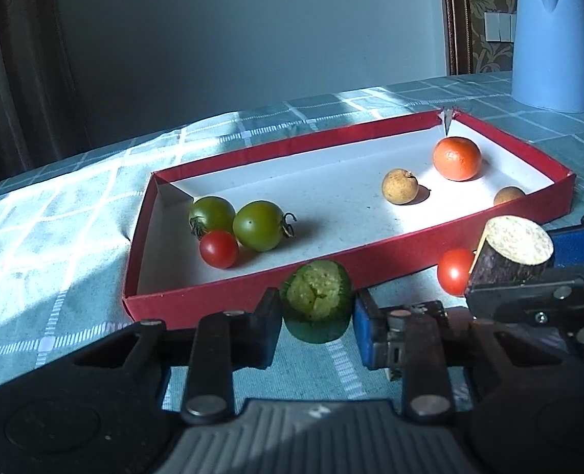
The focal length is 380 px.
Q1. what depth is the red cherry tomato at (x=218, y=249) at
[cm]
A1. 24.2 cm from the camera.

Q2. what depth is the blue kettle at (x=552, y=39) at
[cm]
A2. 41.1 cm from the camera.

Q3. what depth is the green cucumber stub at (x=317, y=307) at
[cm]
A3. 14.5 cm from the camera.

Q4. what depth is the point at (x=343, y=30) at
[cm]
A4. 100.5 cm from the camera.

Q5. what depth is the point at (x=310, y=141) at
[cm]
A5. 36.1 cm from the camera.

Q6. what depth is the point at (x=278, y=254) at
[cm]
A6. 25.9 cm from the camera.

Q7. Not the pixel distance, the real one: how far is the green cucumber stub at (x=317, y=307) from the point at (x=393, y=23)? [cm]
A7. About 110.0 cm.

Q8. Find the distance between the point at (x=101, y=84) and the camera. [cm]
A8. Depth: 109.1 cm.

